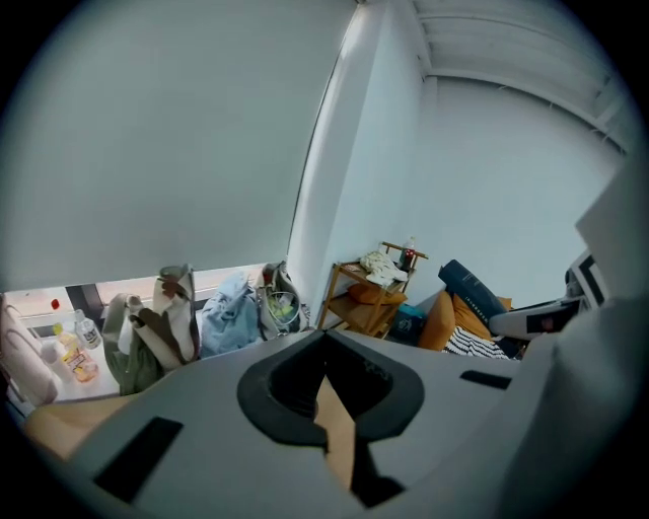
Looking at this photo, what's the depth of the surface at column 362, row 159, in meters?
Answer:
Approximately 0.584 meters.
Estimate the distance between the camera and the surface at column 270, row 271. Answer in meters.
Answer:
Approximately 0.618 meters.
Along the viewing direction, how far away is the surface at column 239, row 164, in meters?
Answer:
Approximately 0.438 meters.
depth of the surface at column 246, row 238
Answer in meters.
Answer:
Approximately 0.568 meters.
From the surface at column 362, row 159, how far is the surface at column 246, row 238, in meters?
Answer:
Approximately 0.584 meters.
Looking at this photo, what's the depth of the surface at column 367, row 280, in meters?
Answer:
Approximately 0.610 meters.
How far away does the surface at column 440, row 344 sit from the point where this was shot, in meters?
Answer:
Approximately 0.672 meters.
